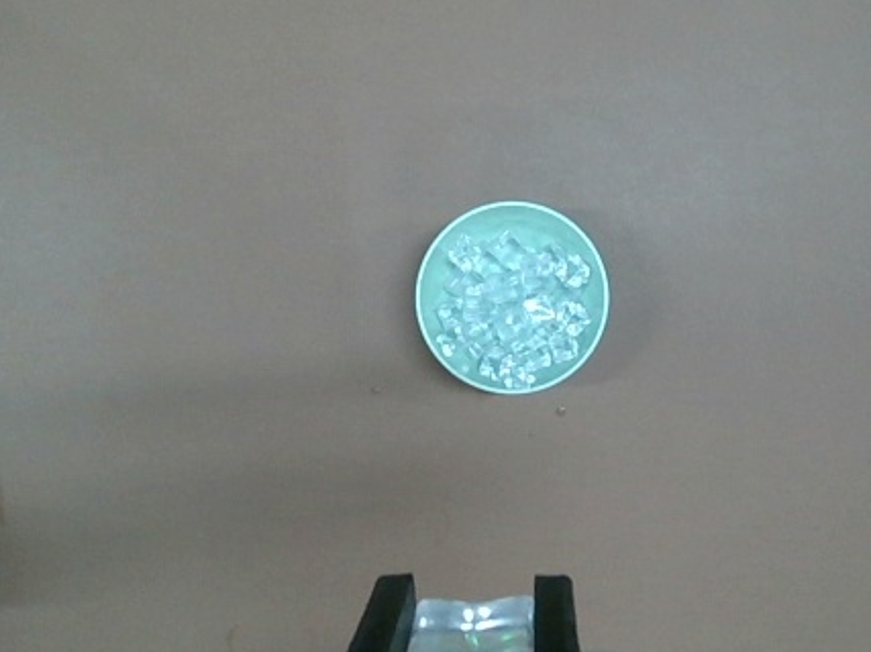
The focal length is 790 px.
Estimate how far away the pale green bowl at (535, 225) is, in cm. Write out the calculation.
Real span: about 13.5 cm
Edges: (417, 298), (608, 298)
Span in the image = 608 - 417 = 191 px
Distance = focal length * real span / span in the image = 790 * 13.5 / 191 = 55.8 cm
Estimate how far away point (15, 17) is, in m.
0.573
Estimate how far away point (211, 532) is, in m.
0.611
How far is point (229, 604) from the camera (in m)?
0.616
